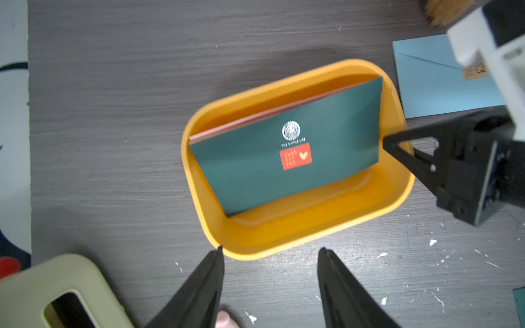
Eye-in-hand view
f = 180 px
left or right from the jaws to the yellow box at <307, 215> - right
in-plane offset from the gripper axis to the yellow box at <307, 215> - right by 0.05 meters, then down by 0.08 meters
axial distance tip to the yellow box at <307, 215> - 0.11 meters
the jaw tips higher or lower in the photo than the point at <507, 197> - lower
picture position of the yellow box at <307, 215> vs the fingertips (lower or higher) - higher
